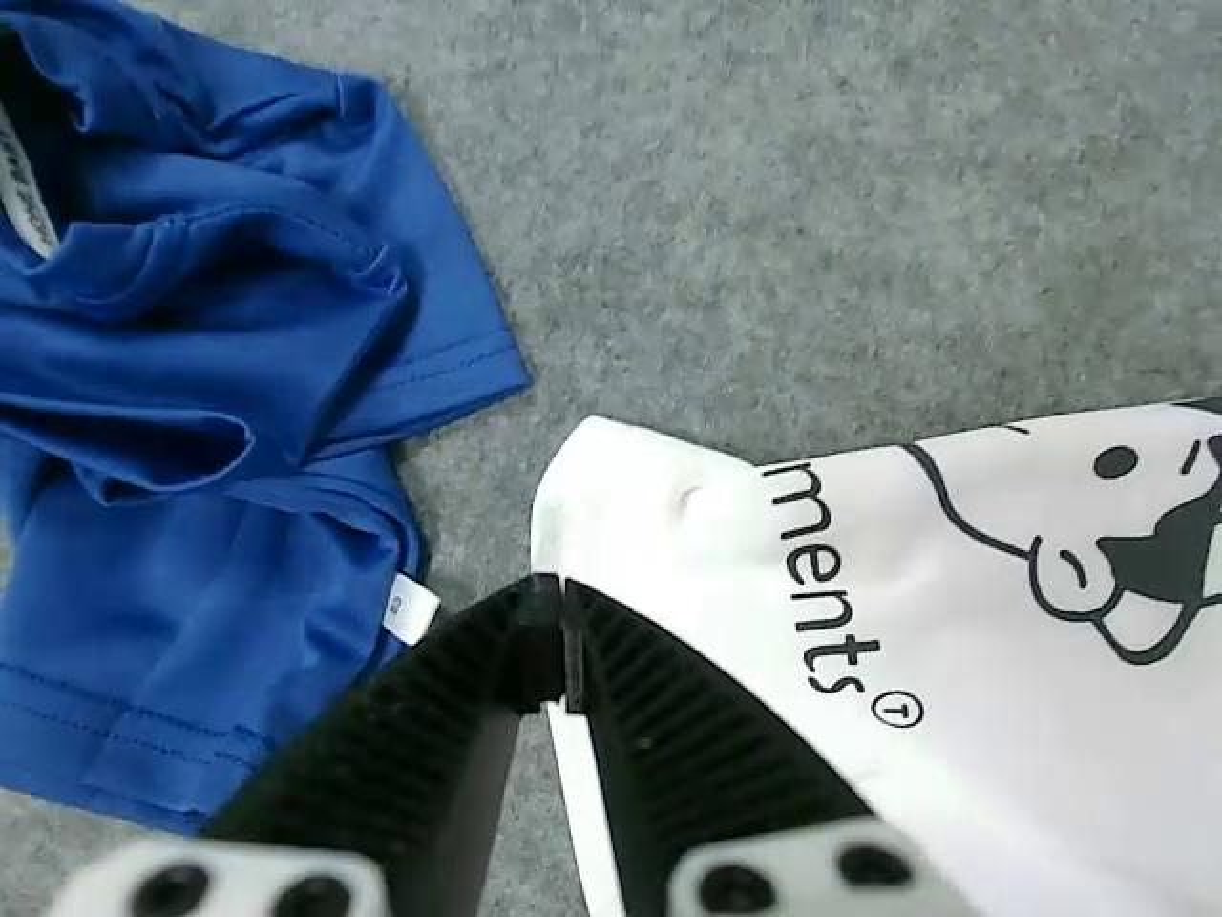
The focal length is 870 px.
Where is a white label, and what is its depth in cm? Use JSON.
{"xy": [409, 602], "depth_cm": 21.7}
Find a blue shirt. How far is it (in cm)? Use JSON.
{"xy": [256, 304], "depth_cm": 21.6}
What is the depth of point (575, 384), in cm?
22.9
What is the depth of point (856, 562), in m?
0.20
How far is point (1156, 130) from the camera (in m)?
0.23
